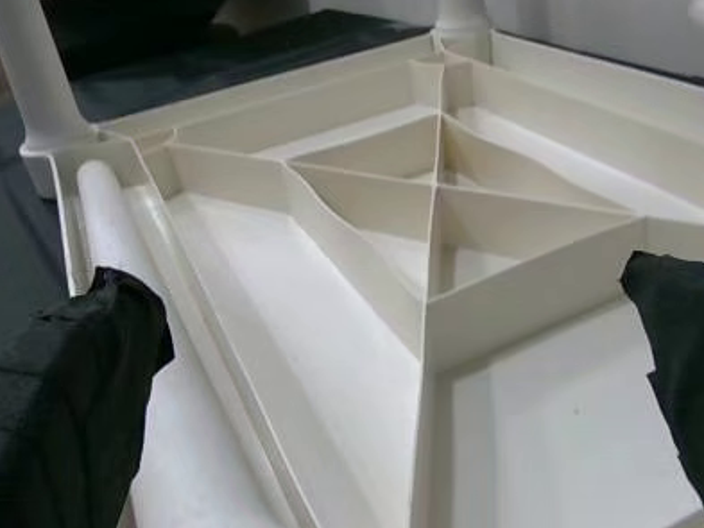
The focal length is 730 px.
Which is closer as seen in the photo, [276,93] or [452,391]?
[452,391]

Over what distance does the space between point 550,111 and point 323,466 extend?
0.283m

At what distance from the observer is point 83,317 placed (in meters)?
0.084

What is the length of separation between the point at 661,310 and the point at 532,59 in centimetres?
44.9

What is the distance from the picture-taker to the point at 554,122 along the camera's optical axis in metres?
0.436

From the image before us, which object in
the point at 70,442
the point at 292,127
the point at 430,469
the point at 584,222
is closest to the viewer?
the point at 70,442

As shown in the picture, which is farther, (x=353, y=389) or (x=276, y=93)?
(x=276, y=93)

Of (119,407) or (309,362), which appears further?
(309,362)

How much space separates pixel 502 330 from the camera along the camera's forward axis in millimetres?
271

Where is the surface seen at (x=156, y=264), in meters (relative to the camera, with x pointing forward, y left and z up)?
(0.362, 0.096, 0.000)

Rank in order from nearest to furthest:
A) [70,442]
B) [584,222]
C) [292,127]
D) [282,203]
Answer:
[70,442] < [584,222] < [282,203] < [292,127]

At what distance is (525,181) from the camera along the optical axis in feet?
1.184

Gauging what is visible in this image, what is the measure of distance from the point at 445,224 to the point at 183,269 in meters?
0.127

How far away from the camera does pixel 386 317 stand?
296 mm

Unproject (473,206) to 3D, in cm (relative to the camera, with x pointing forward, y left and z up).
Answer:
(32.6, -5.5, 2.6)

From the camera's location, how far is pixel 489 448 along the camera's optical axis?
0.237 metres

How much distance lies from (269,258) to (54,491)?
293 mm

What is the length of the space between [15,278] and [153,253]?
92mm

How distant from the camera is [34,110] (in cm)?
49.0

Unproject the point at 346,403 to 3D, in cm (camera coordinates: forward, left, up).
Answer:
(26.1, 0.2, -4.9)

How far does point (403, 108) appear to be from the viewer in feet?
1.745

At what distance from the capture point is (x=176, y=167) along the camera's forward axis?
46.0 cm

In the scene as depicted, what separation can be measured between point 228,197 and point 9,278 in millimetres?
130
